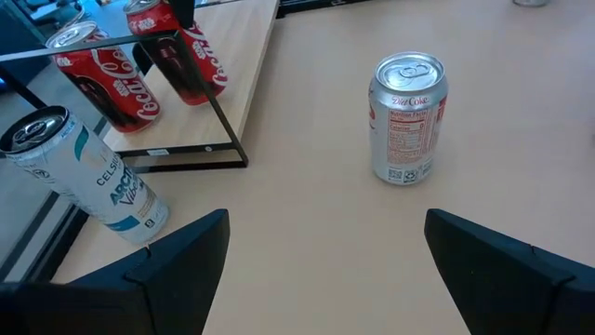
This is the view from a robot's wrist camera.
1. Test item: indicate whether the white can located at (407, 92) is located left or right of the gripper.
right
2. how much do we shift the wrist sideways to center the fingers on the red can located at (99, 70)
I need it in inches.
9.1 in left
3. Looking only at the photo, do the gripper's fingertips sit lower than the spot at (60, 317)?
no
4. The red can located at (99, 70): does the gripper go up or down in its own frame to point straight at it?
up
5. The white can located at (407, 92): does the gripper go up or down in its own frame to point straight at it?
up
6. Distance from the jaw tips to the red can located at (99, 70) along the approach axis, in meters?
0.249 m
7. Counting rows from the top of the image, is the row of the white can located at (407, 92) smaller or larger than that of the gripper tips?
smaller
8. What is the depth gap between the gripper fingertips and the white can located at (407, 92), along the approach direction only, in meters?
0.146 m
